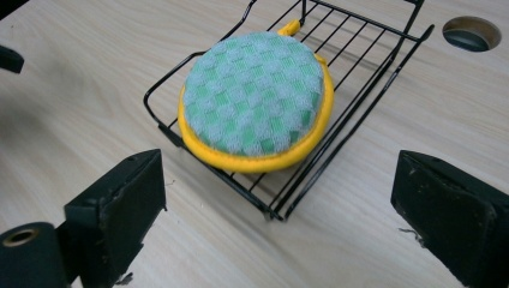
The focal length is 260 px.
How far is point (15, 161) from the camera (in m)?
0.268
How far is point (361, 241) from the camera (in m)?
0.188
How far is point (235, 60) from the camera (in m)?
0.195
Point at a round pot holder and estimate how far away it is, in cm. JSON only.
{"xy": [257, 93], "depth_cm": 17.8}
